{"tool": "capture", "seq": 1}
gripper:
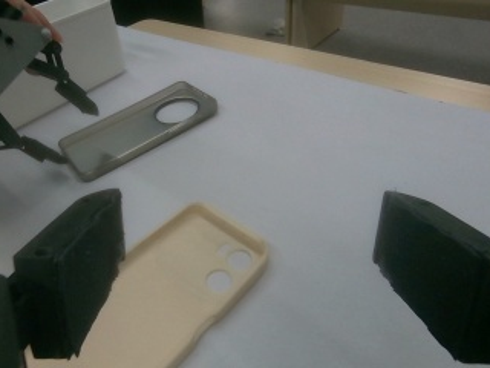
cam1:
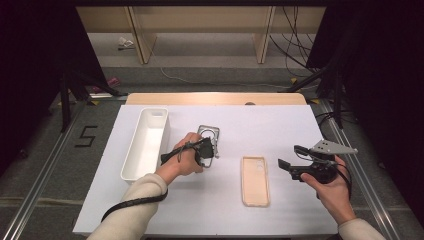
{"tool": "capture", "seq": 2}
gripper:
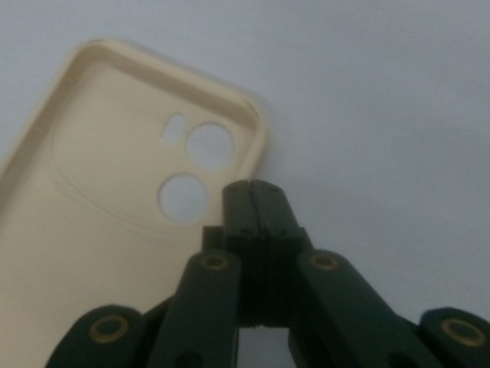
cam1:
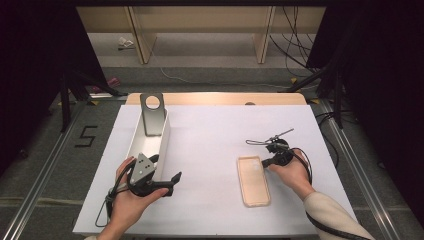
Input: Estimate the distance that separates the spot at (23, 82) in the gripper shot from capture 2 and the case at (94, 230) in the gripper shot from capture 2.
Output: 7.2 cm
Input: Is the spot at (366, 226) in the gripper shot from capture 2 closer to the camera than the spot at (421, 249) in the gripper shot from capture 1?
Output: Nope
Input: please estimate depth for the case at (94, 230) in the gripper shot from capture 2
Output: 11.8 cm
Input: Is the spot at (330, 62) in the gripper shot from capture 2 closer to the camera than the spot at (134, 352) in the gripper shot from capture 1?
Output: Yep
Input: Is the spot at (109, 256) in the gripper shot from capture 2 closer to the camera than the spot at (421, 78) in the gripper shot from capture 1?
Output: Yep
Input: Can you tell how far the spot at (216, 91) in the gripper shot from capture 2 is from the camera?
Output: 12.0 cm
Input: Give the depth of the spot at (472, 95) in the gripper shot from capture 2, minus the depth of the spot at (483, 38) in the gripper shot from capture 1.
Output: -183.2 cm
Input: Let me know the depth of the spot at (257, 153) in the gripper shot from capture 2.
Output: 11.9 cm
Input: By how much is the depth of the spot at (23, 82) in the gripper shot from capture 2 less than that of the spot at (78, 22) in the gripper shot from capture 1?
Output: 25.0 cm
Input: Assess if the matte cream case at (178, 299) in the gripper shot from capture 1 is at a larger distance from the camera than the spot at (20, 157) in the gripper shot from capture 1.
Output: Nope
